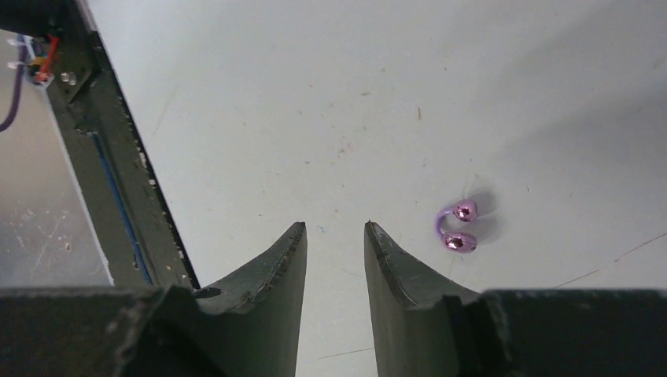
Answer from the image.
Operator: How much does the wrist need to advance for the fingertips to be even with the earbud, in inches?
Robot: 0.6 inches
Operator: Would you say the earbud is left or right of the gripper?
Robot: right
